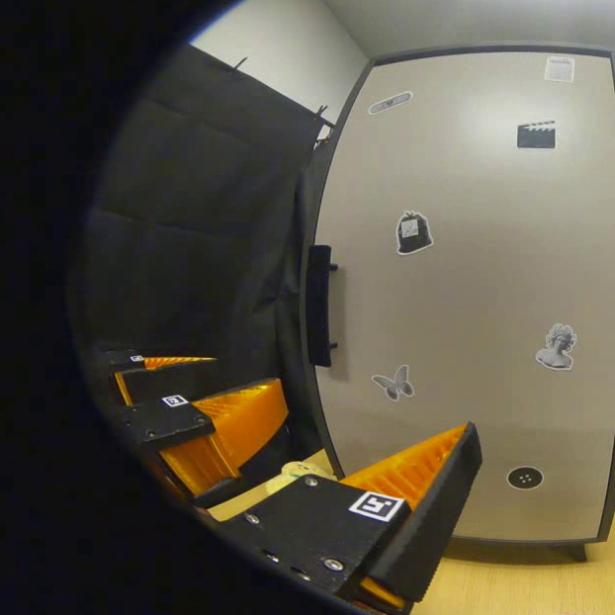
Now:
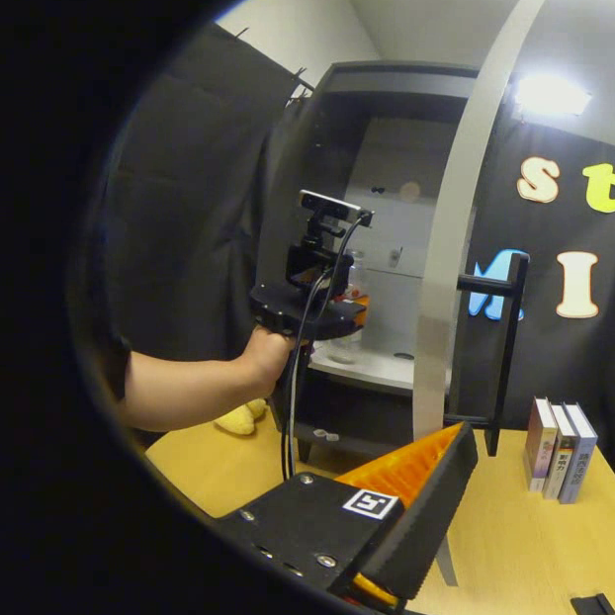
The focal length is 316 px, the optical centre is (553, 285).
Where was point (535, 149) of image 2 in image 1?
hidden
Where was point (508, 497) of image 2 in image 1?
hidden
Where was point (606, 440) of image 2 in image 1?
out of view
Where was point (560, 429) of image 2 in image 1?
out of view
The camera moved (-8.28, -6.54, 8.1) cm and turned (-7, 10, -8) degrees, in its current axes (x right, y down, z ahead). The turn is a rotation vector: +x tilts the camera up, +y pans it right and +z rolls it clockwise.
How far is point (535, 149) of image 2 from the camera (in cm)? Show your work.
In image 1: hidden, so can't triangulate
Depth by eye: about 126.5 cm
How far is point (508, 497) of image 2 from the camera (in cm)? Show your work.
In image 1: hidden, so can't triangulate
Depth by eye: about 53.8 cm
